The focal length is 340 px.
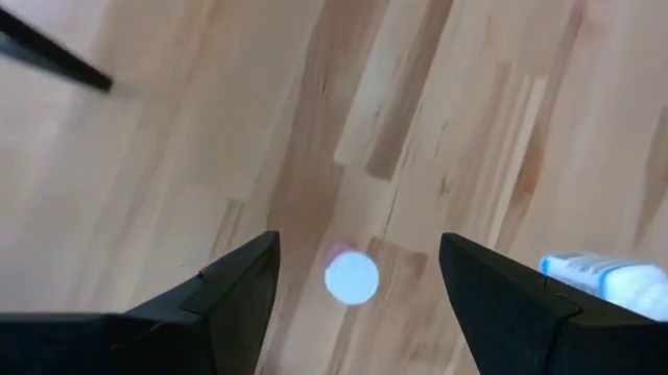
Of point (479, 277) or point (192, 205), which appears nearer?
point (479, 277)

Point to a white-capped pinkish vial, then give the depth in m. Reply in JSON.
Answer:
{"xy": [351, 276], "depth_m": 0.175}

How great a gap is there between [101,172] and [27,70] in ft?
0.269

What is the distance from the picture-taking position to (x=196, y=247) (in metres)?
0.231

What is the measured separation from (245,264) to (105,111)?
0.694ft

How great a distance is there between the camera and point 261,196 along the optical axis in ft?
0.771

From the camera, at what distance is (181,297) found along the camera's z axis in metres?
0.063

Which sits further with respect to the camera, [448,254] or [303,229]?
[303,229]

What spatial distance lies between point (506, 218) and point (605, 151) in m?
0.095

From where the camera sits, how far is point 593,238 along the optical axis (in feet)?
0.831

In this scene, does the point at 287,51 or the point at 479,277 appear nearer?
the point at 479,277

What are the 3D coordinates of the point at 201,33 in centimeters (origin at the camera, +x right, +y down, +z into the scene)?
(-9.3, -10.9, 23.3)

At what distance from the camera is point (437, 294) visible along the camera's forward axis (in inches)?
9.59

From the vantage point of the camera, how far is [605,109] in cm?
25.6

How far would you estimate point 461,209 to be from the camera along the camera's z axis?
24.6 cm

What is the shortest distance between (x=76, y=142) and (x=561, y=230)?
0.350 meters

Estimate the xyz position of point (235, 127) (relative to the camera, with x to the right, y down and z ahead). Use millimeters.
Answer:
(-70, -43, 234)

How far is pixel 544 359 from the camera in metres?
0.063
